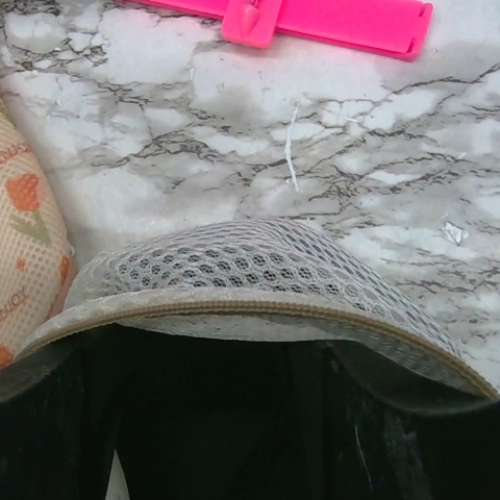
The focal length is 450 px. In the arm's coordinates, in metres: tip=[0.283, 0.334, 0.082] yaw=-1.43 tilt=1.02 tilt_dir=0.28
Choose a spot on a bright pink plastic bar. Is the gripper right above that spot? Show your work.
Bright pink plastic bar: at (379, 26)
Where the gripper would land: (207, 308)
Error right in the picture ≈ 0.067 m
Error up in the picture ≈ 0.128 m
Picture right, in the arm's axes = (cos(yaw), sin(yaw)) = (cos(-1.43), sin(-1.43)) = (0.140, -0.990)
Picture up, in the arm's axes = (-sin(yaw), cos(yaw)) = (0.990, 0.140)
Move = error right × picture right + error up × picture up = 0.067 × (0.140, -0.990) + 0.128 × (0.990, 0.140) = (0.136, -0.048) m
Target = tip + move = (0.283, 0.334) + (0.136, -0.048) = (0.419, 0.286) m
Distance to move = √(0.136² + (-0.048)²) = 0.144 m
Lined up (within 0.02 m)? 0.144 ≥ 0.02, so no
